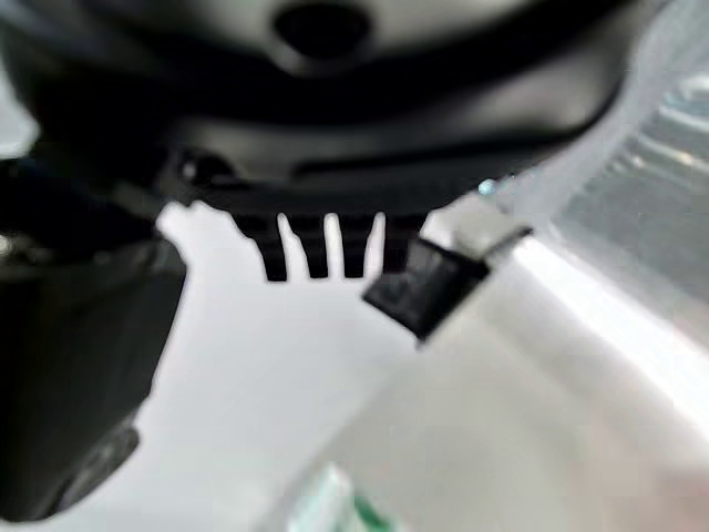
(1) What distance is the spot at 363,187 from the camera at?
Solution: About 6.1 cm.
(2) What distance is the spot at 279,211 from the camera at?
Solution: About 6.8 cm.
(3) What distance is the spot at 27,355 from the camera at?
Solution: About 5.7 cm.
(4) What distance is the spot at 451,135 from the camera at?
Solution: About 5.2 cm.
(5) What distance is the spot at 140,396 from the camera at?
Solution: About 7.8 cm.
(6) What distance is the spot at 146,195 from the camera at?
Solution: About 6.1 cm.
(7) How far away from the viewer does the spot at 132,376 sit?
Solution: Depth: 7.4 cm.
